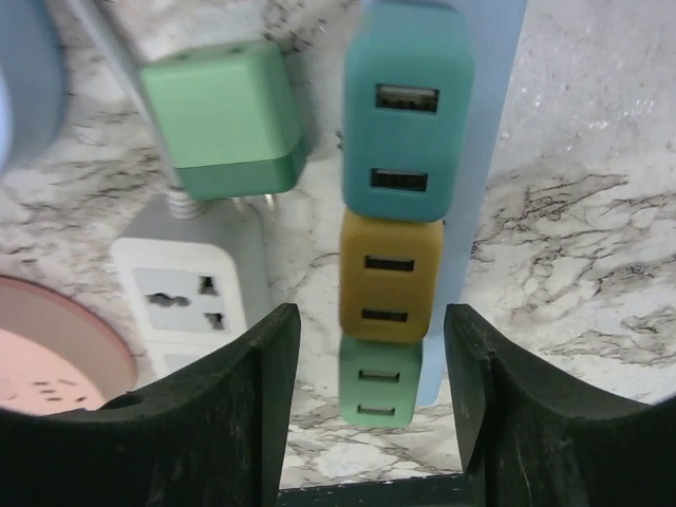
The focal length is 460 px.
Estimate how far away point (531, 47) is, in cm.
15.0
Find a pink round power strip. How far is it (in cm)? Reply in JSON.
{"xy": [38, 359], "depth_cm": 21.3}
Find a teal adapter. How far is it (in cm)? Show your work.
Position in the image: (409, 58)
Opposite edges: (345, 107), (466, 116)
Apparent span = sqrt((466 - 345)^2 + (116 - 107)^2) = 121 px
Actual span ≈ 2.4 cm
Depth = focal length * actual span / apparent span = 460 * 2.4 / 121 = 9.1 cm
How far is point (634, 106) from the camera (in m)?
0.161
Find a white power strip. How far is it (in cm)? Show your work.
Position in the image: (191, 264)
Opposite edges: (128, 298), (263, 249)
Apparent span = sqrt((263 - 128)^2 + (298 - 249)^2) = 144 px
Actual span ≈ 5.7 cm
Depth = focal length * actual span / apparent span = 460 * 5.7 / 144 = 18.2 cm
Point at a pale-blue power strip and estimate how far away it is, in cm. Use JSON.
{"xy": [4, 68], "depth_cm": 13.5}
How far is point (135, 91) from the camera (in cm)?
15.9
